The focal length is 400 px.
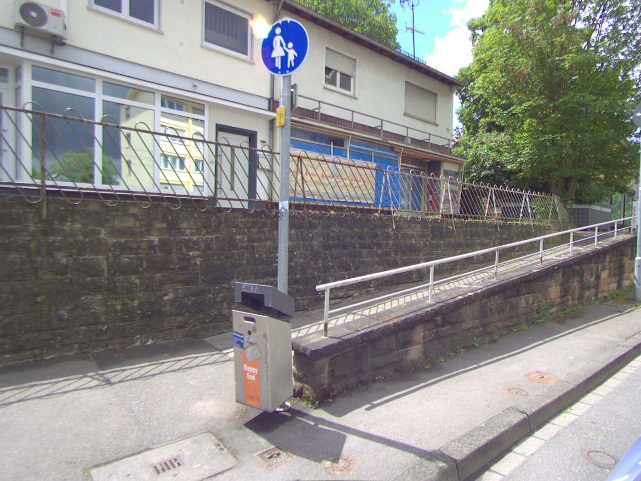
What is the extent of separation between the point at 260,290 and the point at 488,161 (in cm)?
1875

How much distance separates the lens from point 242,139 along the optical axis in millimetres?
5727

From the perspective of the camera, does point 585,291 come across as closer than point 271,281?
No

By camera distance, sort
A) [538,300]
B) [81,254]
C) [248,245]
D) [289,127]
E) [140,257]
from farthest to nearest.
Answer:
[538,300], [248,245], [140,257], [81,254], [289,127]

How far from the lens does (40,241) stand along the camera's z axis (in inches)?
164

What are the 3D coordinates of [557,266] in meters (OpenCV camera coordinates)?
(3.89, 0.41, 6.37)

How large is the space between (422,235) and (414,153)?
31.2 ft

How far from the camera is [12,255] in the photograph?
4020mm

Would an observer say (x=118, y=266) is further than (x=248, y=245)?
No

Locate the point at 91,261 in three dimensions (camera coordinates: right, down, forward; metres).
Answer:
(-2.48, 0.22, 4.42)

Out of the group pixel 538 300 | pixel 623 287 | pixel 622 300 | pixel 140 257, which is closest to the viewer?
pixel 140 257

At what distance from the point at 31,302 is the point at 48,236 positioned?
652 millimetres

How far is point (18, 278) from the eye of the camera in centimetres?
401

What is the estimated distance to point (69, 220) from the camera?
14.2ft

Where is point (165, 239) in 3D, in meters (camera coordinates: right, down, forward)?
(-1.89, -0.01, 4.94)

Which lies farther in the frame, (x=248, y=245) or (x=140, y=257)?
(x=248, y=245)

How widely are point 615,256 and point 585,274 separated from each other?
2.02 m

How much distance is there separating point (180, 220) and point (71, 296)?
1.42 m

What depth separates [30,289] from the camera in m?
4.05

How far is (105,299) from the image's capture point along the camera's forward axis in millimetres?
4455

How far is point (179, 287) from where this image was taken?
4956 millimetres

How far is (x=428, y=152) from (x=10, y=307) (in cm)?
1528

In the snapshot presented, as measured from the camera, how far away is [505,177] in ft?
67.0
